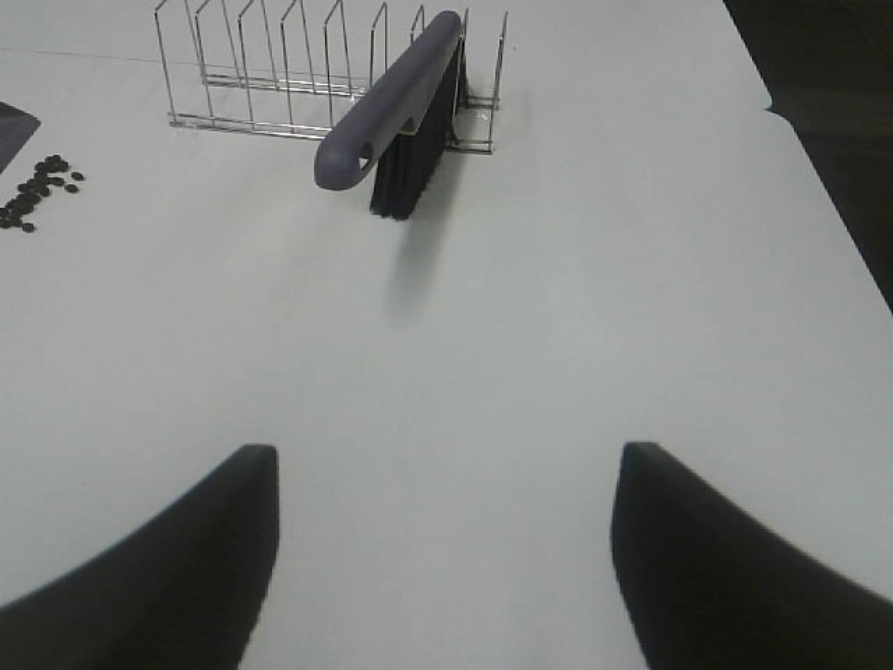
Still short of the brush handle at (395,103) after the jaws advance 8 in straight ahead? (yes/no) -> yes
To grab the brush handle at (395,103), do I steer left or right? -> left
